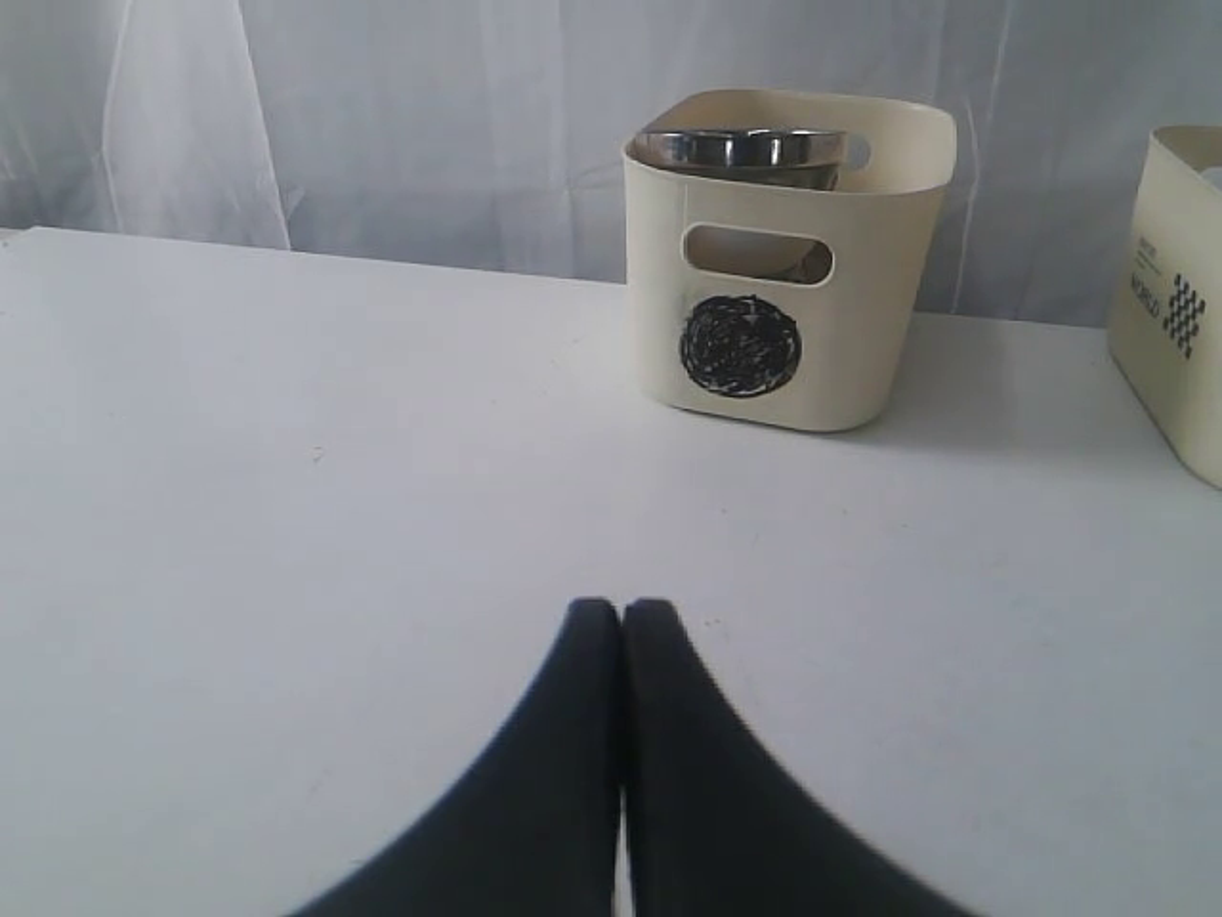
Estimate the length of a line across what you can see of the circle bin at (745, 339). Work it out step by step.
True size ≈ 17.9 cm
Edge pixels: (627, 247), (920, 270)
Size in pixels = √((920 − 627)² + (270 − 247)²) = 294 px
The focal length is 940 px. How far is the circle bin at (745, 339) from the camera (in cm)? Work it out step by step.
Distance from the camera = focal length × true size ÷ size in pixels = 940 × 17.9 ÷ 294 = 57.2 cm
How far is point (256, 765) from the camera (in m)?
0.35
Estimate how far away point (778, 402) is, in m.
0.58
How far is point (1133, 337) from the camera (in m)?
0.66
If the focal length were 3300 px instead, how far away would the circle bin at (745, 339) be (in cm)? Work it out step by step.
Distance from the camera = focal length × true size ÷ size in pixels = 3300 × 17.9 ÷ 294 = 200.9 cm
